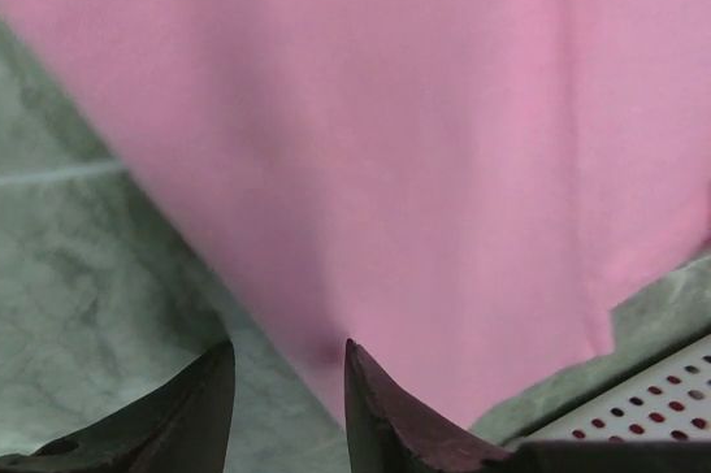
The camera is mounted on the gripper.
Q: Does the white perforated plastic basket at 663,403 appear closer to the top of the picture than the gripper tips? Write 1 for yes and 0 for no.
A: 0
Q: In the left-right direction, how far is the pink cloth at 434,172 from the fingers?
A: Right: 4.1 centimetres
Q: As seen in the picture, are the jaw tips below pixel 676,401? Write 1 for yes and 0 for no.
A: 0
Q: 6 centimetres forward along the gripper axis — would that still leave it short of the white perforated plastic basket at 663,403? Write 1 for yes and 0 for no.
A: 0
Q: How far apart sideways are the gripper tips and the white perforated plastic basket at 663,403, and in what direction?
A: Right: 17.3 centimetres
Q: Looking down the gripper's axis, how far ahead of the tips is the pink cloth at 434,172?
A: 3.4 centimetres
